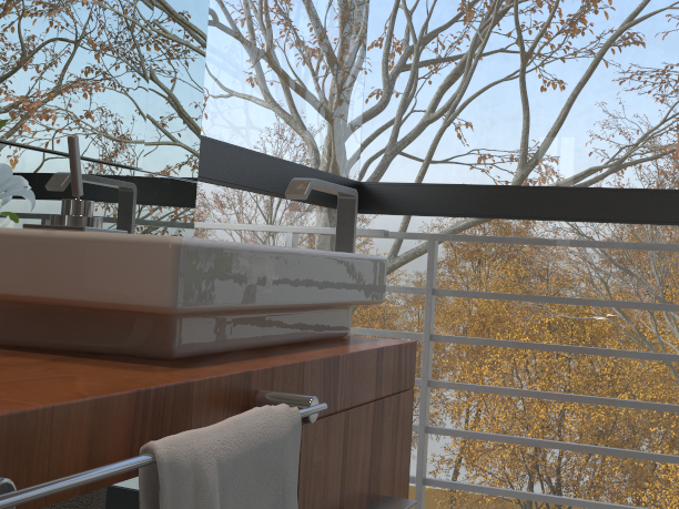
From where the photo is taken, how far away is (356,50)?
13.1 m

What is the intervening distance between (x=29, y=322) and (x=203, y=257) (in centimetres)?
27

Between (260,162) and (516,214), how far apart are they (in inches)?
31.9

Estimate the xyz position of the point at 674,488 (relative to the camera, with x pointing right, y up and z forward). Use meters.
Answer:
(11.31, -7.90, 33.86)

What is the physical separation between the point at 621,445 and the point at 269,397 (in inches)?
2126

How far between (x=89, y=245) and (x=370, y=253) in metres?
4.22

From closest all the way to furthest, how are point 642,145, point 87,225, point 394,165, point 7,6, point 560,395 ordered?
point 87,225, point 7,6, point 394,165, point 560,395, point 642,145

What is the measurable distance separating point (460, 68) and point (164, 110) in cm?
1527

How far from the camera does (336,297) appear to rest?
5.11 feet

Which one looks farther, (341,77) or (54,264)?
(341,77)

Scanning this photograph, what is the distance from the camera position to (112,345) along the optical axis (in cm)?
121

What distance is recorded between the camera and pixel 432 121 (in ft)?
54.7

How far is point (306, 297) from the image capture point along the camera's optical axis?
1444 millimetres

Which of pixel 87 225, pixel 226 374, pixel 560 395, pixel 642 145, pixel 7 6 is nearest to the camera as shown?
pixel 226 374

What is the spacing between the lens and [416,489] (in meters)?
7.23

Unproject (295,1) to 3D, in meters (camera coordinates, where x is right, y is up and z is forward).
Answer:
(-0.21, 1.19, 4.56)

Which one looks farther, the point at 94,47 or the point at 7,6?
the point at 94,47

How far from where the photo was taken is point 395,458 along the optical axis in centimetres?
169

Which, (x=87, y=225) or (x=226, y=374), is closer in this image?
(x=226, y=374)

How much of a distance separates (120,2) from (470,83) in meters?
3.64

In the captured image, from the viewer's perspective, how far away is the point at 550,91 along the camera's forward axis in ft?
16.0

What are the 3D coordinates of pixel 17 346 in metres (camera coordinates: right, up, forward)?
(-0.41, -0.12, 1.24)

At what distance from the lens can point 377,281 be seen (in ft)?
5.71
